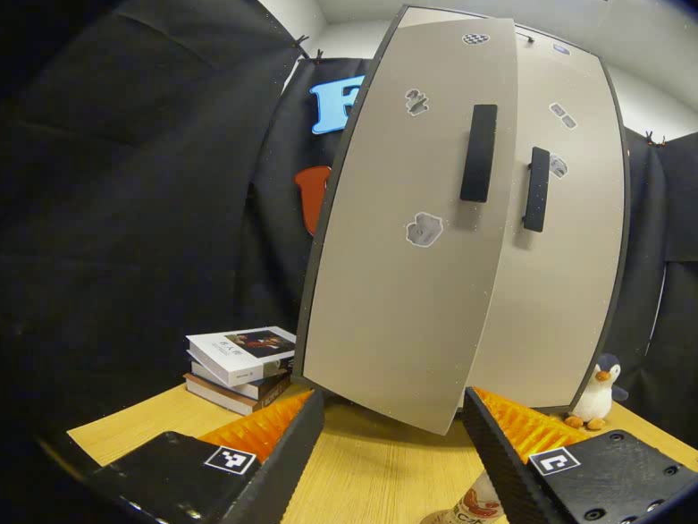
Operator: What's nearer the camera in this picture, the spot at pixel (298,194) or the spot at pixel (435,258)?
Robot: the spot at pixel (435,258)
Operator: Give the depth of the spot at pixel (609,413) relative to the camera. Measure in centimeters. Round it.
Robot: 43 cm
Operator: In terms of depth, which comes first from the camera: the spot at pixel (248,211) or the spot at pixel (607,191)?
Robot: the spot at pixel (607,191)
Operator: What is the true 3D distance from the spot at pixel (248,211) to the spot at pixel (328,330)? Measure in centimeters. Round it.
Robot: 81 cm
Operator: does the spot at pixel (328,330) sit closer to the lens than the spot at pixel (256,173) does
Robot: yes
